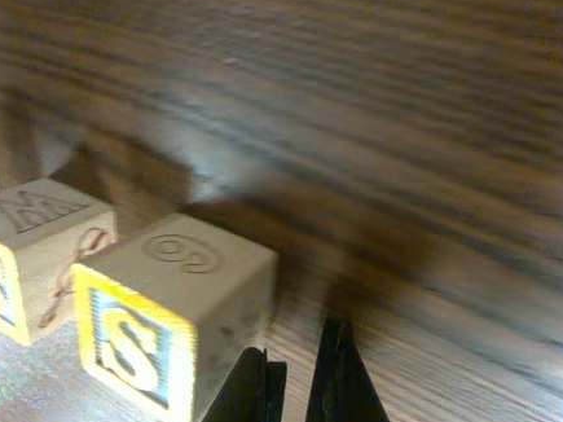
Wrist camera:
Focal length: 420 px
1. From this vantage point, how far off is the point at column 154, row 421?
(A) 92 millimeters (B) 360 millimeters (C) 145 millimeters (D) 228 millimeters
C
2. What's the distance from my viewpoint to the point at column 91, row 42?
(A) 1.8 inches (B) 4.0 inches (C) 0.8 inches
B
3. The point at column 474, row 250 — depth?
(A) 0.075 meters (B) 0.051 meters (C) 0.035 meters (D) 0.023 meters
A
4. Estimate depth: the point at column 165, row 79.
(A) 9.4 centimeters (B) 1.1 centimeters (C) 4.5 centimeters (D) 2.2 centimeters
A
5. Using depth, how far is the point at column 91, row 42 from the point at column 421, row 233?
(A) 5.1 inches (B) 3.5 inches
B
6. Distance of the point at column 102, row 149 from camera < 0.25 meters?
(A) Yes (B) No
A
